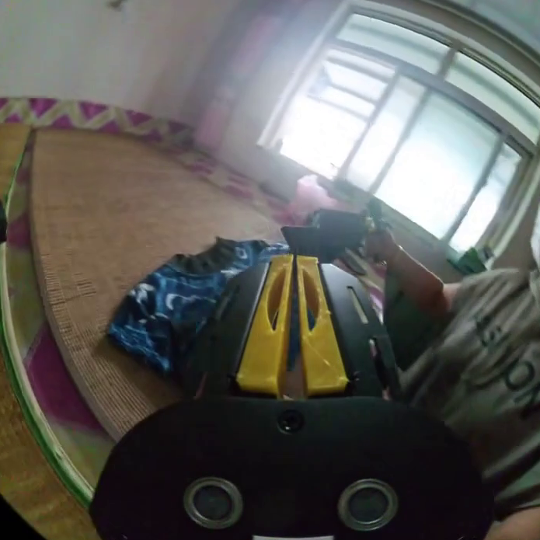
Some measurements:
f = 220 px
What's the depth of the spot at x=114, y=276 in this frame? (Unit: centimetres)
51.0cm.
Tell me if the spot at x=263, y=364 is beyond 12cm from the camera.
No.
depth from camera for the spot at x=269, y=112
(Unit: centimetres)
181.9cm.
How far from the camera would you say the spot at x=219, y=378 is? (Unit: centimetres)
6.7cm.
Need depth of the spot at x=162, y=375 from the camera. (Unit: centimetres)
39.0cm.
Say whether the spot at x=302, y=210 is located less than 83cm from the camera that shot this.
No.
